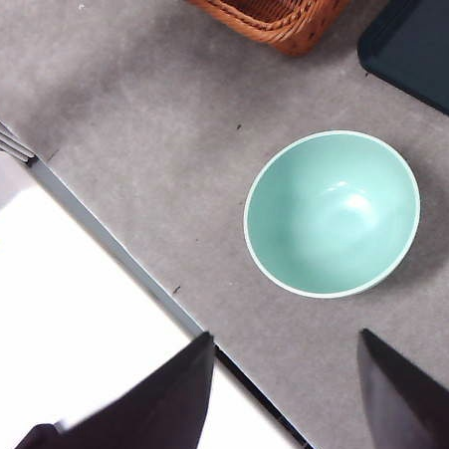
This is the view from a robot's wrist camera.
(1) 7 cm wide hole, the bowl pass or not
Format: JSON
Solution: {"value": false}
